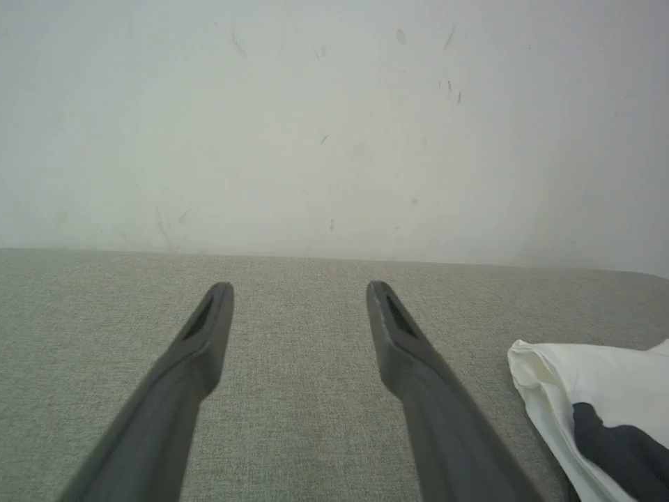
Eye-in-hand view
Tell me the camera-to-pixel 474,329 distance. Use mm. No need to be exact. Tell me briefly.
311 millimeters, roughly.
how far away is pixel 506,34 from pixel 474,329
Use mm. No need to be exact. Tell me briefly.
Close to 379 millimeters.
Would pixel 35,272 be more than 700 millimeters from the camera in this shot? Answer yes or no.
no
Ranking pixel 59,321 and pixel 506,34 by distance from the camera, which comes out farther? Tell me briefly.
It would be pixel 506,34.
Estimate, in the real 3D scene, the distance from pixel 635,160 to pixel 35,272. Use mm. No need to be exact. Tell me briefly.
841 millimeters or so.
